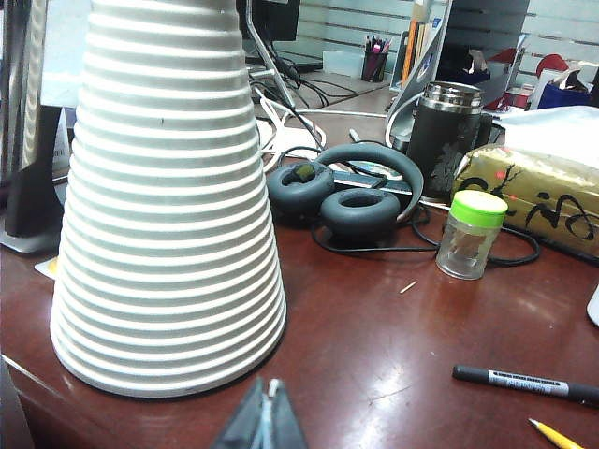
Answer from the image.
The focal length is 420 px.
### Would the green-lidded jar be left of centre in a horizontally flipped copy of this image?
yes

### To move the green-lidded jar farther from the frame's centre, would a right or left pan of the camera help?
left

